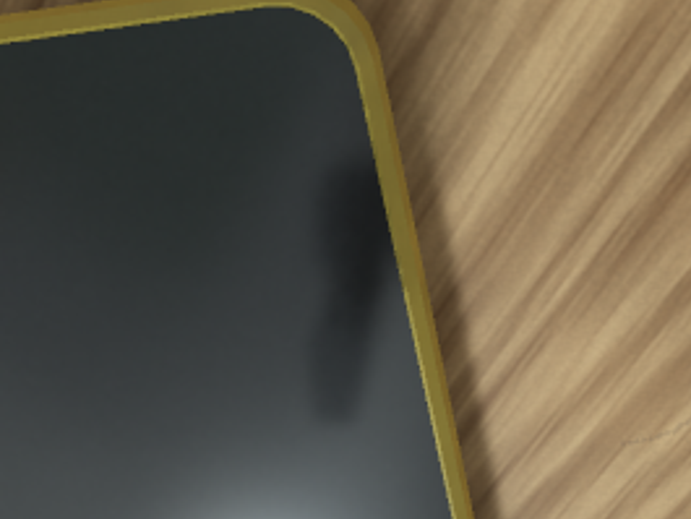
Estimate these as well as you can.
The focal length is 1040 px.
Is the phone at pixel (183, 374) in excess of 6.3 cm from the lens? yes
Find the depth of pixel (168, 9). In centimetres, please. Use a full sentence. The estimated depth of pixel (168, 9) from the camera is 12.3 cm.
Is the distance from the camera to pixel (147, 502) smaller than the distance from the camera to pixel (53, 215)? no
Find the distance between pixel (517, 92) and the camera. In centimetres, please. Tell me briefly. The photo places pixel (517, 92) at a depth of 12.9 cm.
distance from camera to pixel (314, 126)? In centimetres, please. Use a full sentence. From where the picture was taken, pixel (314, 126) is about 12.6 cm away.
